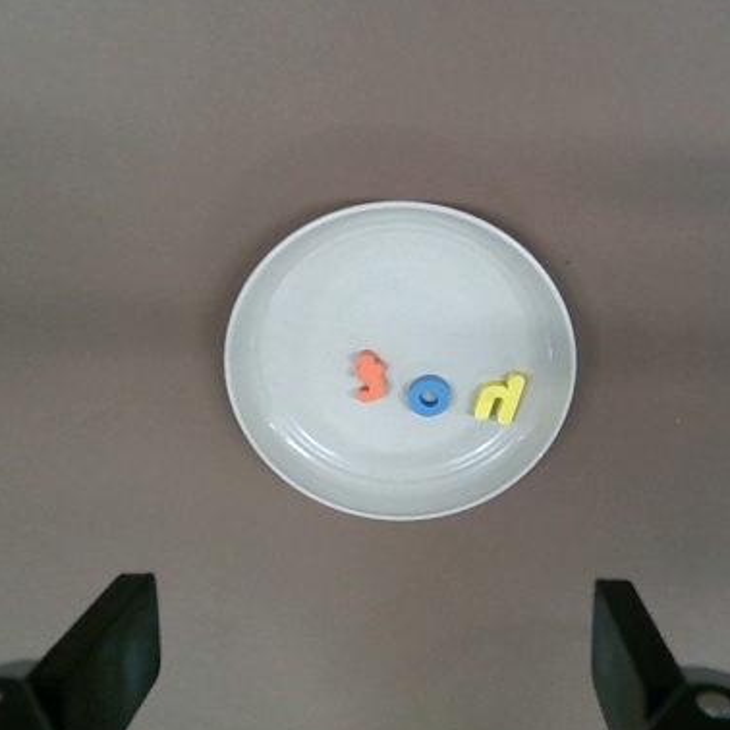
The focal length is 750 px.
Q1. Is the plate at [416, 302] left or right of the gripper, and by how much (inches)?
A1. 0.2 in to the right

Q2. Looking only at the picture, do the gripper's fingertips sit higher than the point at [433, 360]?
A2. no

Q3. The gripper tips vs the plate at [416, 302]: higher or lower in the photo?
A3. lower

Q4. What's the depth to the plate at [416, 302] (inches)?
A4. around 16.9 in

